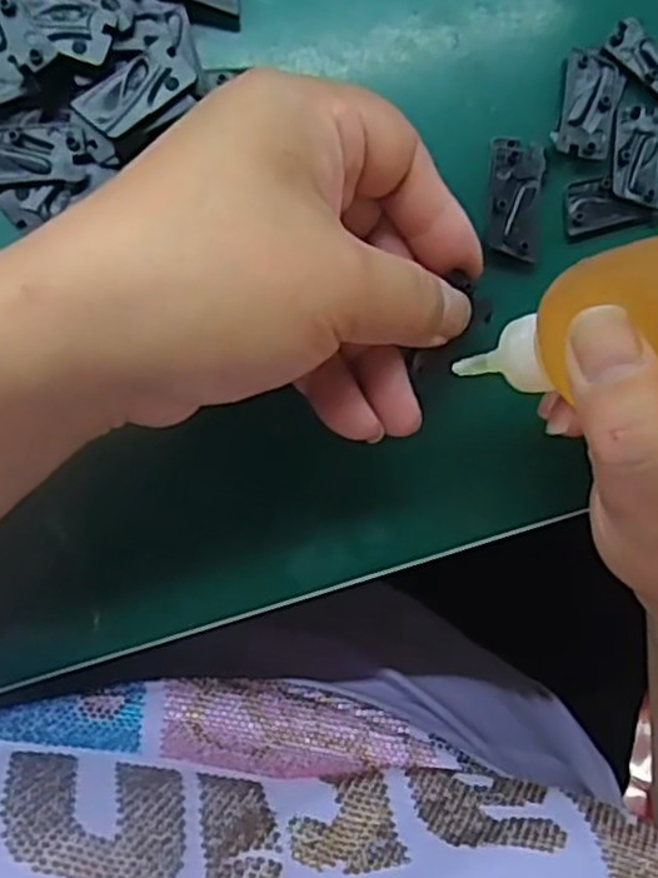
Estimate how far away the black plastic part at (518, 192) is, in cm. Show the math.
Endpoints: (519, 139), (510, 258)
Real size ~ 3.8 cm
Size in pixels = sqrt((519 - 510)**2 + (258 - 139)**2) = 119 px
Focal length ~ 840 px
Depth = focal length * real size / size in pixels = 840 * 3.8 / 119 = 26.8 cm
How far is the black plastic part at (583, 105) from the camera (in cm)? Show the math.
Endpoints: (597, 51), (570, 156)
Real size ~ 3.5 cm
Size in pixels = sqrt((597 - 570)**2 + (156 - 51)**2) = 108 px
Depth = focal length * real size / size in pixels = 840 * 3.5 / 108 = 27.2 cm
